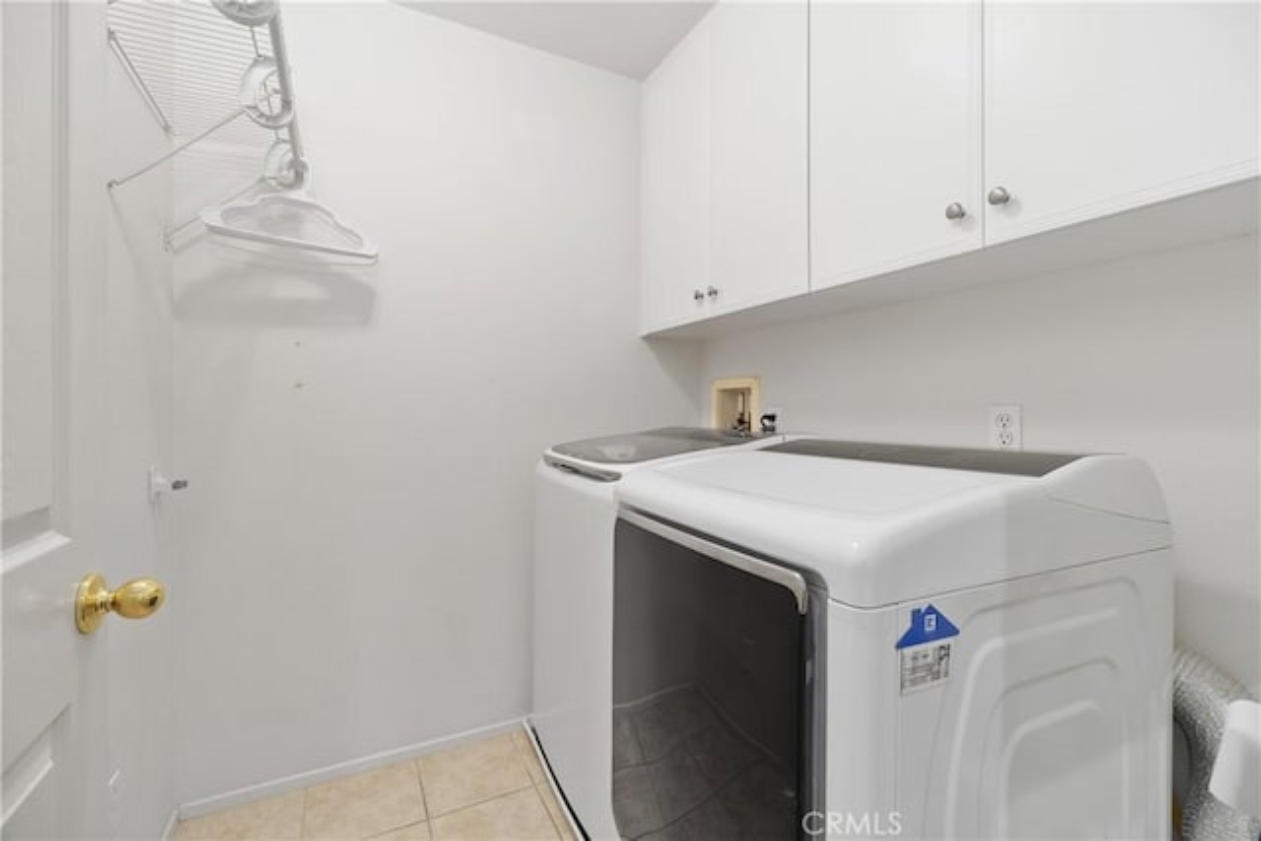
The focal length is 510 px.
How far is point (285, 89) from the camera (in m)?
1.04
